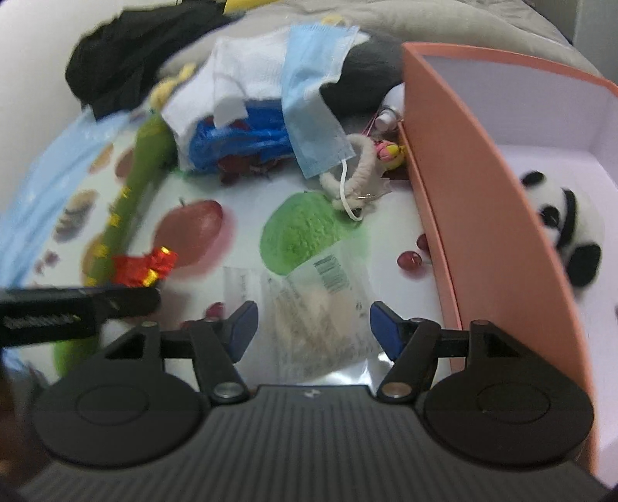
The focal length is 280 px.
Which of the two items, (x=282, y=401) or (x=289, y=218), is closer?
(x=282, y=401)

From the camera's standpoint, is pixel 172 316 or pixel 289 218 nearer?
pixel 172 316

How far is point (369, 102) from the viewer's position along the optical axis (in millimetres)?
304

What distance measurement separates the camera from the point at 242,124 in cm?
25.5

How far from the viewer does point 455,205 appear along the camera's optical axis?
6.03 inches

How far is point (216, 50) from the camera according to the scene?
9.94 inches

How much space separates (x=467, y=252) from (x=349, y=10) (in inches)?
22.37

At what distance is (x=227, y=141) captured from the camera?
0.25 metres

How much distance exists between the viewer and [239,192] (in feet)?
0.94

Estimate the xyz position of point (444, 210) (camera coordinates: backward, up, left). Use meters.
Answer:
(-0.173, 0.018, -0.085)

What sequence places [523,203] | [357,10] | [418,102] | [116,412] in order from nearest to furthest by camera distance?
[116,412] → [523,203] → [418,102] → [357,10]

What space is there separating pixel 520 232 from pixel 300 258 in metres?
0.17

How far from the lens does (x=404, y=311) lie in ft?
0.62

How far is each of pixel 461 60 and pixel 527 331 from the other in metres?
0.24

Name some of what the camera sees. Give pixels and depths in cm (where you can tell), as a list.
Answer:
- cream rope ring (363,170)
- orange box (483,216): 11.6 cm
- clear sachet (316,309)
- panda plush (567,228)

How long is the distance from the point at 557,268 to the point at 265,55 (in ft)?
1.10

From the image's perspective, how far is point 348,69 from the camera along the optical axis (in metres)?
0.27

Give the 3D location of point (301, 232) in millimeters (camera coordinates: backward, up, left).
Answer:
(-244, 5, 11)
